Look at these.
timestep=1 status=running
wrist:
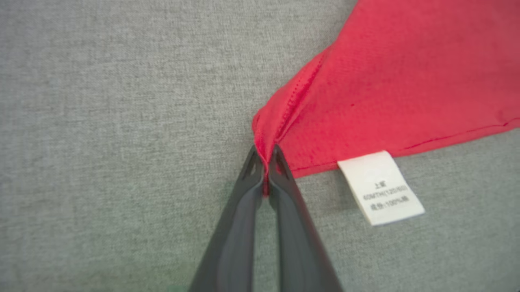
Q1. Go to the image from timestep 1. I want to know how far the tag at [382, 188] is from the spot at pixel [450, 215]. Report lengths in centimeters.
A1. Approximately 6.7 centimetres

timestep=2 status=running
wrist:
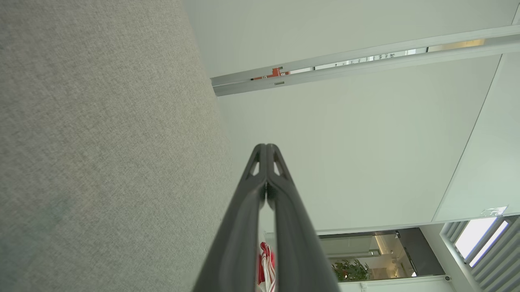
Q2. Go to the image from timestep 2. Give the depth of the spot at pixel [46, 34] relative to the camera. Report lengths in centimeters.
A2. Approximately 12.2 centimetres

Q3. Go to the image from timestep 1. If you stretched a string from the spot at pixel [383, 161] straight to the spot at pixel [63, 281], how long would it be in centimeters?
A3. Approximately 15.9 centimetres

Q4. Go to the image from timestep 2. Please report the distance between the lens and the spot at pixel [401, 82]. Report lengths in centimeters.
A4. Approximately 67.8 centimetres

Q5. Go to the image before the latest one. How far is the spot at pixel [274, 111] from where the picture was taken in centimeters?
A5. Approximately 9.8 centimetres

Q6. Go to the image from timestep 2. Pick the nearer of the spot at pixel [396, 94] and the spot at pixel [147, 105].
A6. The spot at pixel [147, 105]

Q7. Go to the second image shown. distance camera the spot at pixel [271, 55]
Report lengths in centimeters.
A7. Approximately 67.0 centimetres

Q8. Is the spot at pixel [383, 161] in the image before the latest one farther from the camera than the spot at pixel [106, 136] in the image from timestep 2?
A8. No

